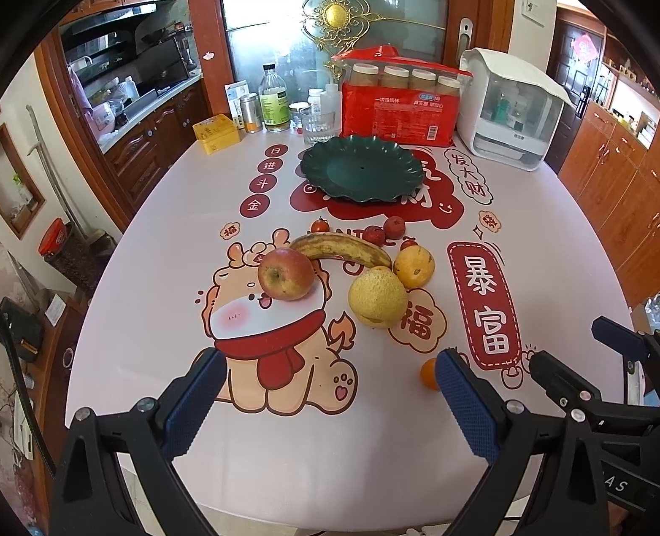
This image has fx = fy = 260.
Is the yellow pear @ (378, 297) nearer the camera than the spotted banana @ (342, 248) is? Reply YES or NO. YES
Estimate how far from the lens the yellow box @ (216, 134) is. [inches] 21.8 in
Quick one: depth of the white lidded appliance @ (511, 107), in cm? 42.4 cm
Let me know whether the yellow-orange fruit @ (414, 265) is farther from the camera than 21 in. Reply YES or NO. NO
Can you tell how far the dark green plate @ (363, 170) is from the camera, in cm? 48.3 cm
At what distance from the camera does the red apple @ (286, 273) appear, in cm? 29.2 cm
